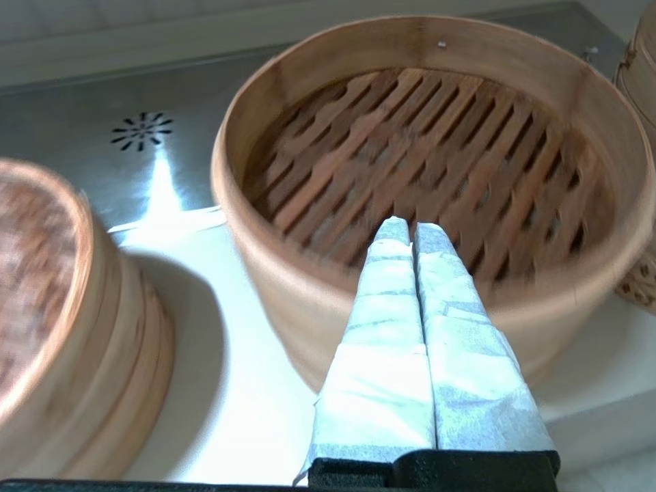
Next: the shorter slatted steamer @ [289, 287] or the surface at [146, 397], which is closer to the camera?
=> The shorter slatted steamer @ [289, 287]
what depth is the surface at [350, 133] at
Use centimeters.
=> About 32.8 cm
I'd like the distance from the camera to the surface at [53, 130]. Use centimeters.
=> About 63.6 cm
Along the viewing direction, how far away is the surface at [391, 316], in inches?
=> About 3.7 in
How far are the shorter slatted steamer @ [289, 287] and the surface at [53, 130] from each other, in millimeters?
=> About 571 mm
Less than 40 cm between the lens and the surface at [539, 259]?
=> Yes
